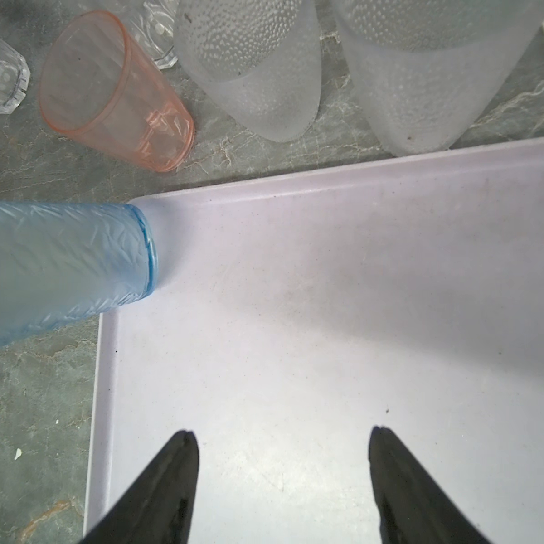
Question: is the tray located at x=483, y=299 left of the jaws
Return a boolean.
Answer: false

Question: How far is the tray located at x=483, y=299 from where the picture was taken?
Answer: Roughly 16.5 cm from the viewpoint.

